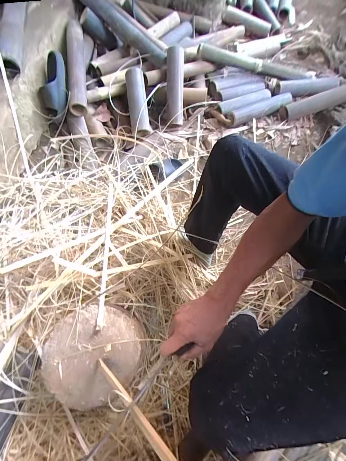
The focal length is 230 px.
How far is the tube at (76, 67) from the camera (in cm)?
96.7
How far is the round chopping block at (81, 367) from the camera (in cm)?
64.6
